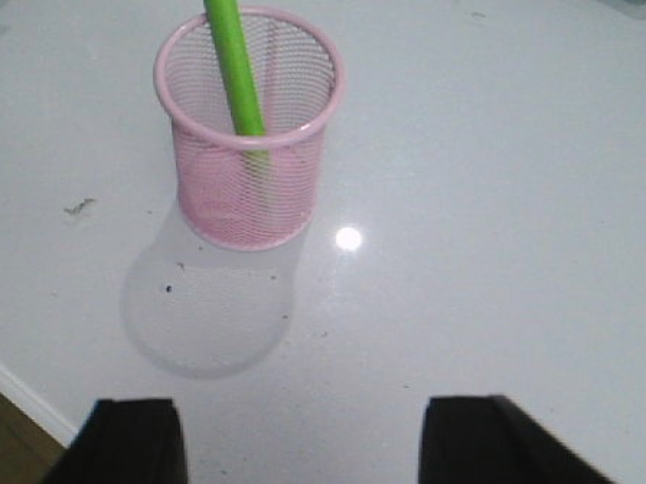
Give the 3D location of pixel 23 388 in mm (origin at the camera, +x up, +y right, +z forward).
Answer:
(-73, -149, 345)

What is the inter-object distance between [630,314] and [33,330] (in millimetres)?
322

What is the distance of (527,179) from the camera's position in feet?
1.465

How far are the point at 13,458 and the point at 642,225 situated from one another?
0.977m

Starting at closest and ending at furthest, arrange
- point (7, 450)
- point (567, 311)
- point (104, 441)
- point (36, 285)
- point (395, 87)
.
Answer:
point (104, 441) < point (36, 285) < point (567, 311) < point (395, 87) < point (7, 450)

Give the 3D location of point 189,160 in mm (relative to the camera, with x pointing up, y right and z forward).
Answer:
(40, -65, 343)

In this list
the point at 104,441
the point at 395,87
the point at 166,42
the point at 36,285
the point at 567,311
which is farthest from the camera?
the point at 395,87

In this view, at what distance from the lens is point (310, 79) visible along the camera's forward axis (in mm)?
367

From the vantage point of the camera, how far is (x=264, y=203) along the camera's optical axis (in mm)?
362

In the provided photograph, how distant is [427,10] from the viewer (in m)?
0.518

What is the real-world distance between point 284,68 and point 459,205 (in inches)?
5.32

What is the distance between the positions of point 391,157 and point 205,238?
0.422 feet

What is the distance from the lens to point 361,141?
0.449 metres

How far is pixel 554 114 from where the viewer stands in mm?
477

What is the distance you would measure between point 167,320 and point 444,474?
0.953 feet

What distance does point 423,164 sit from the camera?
17.49 inches

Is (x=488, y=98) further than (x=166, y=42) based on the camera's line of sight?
Yes

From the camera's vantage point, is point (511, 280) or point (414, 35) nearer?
point (511, 280)

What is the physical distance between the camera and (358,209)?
0.422 metres

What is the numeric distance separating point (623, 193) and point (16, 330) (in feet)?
1.183

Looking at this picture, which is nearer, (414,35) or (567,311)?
(567,311)

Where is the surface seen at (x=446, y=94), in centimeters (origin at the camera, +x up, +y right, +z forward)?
(9.7, 8.1, 47.8)

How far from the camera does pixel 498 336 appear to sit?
1.273 ft
